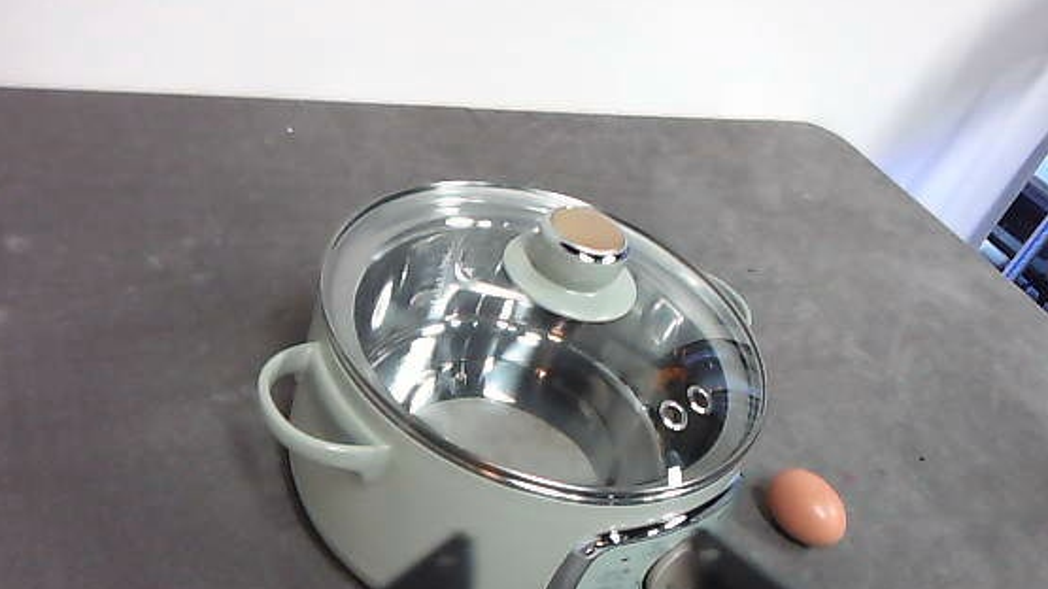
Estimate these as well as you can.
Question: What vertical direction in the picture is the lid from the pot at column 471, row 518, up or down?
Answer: Up.

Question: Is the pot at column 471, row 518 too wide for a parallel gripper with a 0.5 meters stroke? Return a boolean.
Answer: False

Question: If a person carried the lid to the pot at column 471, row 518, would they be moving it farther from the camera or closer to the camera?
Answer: Closer.

